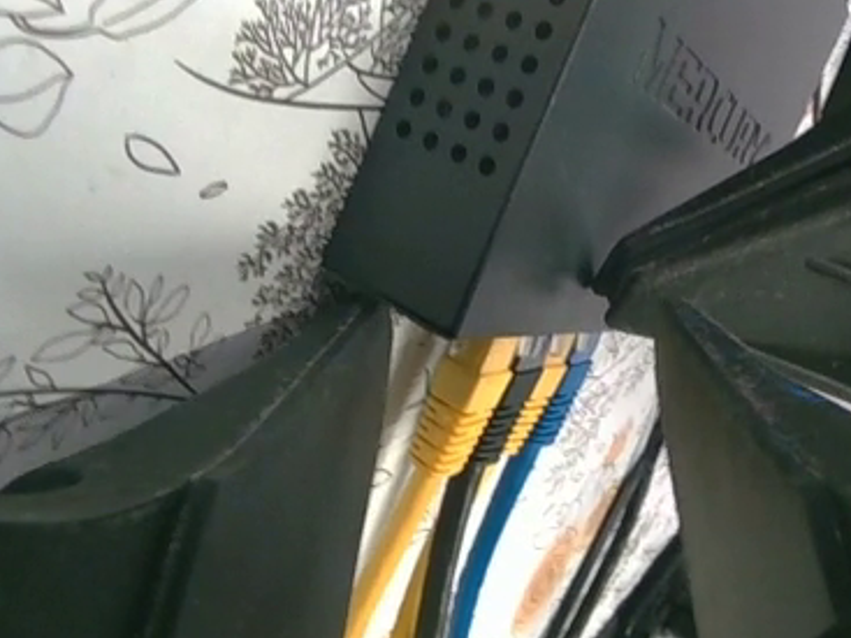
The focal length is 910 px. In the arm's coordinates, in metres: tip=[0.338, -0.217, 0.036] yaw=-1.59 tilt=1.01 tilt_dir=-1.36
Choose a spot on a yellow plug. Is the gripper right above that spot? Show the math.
Yellow plug: at (467, 388)
Where the gripper would land: (516, 315)
Error right in the picture ≈ -0.004 m
Error up in the picture ≈ -0.020 m
Picture right, in the arm's axes = (cos(yaw), sin(yaw)) = (cos(-1.59), sin(-1.59)) = (-0.019, -1.000)
Picture up, in the arm's axes = (-sin(yaw), cos(yaw)) = (1.000, -0.019)
Move = error right × picture right + error up × picture up = -0.004 × (-0.019, -1.000) + (-0.020) × (1.000, -0.019) = (-0.020, 0.004) m
Target = tip + move = (0.338, -0.217) + (-0.020, 0.004) = (0.318, -0.213) m
Length of the move = √((-0.020)² + 0.004²) = 0.02040 m
Lined up (within 0.02 m)? 0.02040 ≥ 0.02, so no
